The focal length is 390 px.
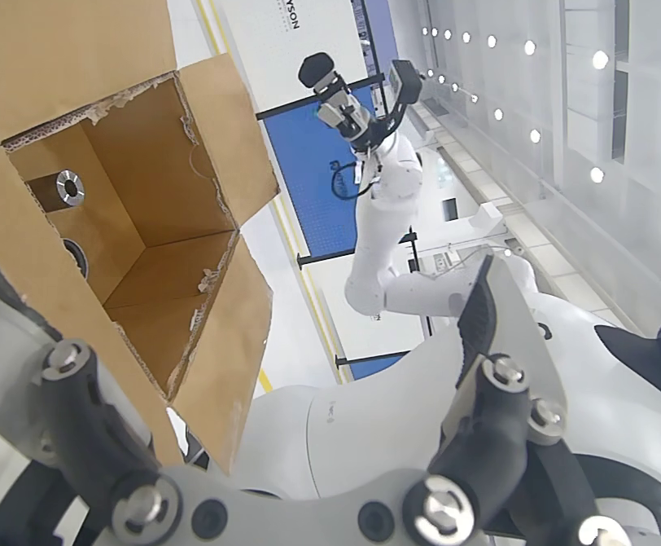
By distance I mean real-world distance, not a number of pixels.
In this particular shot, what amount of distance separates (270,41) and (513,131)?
5.113 m

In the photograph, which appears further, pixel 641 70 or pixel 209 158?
pixel 641 70

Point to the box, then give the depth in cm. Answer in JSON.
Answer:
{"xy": [41, 13], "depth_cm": 20.9}

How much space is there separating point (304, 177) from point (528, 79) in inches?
179.92

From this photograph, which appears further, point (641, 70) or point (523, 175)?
point (523, 175)

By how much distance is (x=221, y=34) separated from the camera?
2.756 meters

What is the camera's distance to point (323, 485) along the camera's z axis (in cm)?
53.7

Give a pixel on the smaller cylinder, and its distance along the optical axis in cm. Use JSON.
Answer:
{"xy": [62, 190], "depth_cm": 36.4}

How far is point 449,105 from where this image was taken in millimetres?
7243

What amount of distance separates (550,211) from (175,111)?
687.6 centimetres

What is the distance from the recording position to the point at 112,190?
1.691 feet

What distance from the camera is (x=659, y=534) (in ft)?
1.273

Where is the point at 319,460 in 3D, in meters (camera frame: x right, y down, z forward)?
(-0.016, 0.259, 0.557)

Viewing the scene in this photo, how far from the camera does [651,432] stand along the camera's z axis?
0.411m

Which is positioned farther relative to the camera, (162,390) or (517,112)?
(517,112)

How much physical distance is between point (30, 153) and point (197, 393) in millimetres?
315

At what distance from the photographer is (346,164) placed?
3301 millimetres

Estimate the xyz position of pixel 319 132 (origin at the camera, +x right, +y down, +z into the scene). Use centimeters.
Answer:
(-8.9, -116.6, 317.3)

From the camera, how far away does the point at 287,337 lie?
321.6 centimetres
